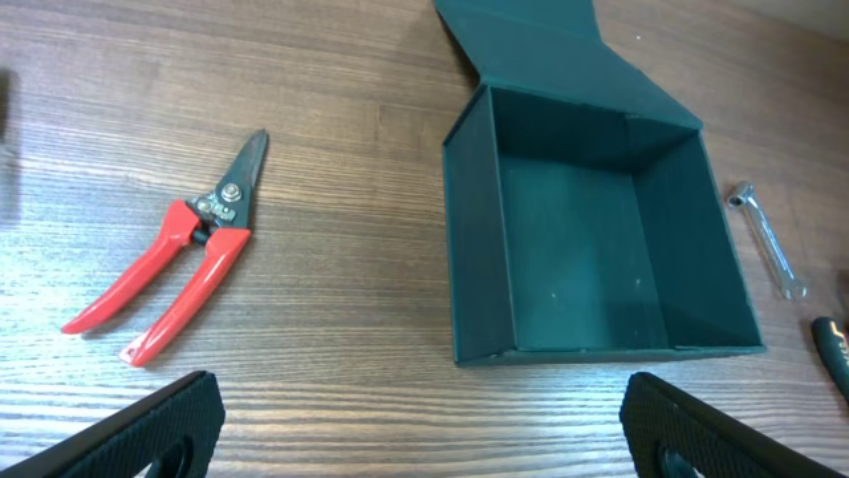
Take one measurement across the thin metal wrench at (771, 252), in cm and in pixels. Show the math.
True size ≈ 12.7 cm
Endpoints: (736, 186), (796, 298)
Size in the image = √((796 - 736)² + (298 - 186)²) = 127 px
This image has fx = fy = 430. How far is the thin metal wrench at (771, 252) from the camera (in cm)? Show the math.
Distance = focal length · true size / size in the image = 430 · 12.7 / 127 = 43.0 cm
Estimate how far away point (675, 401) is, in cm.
7.8
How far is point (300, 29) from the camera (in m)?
0.355
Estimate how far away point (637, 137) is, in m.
0.357
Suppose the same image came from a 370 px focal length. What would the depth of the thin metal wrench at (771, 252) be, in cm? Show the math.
Distance = focal length · true size / size in the image = 370 · 12.7 / 127 = 37.0 cm
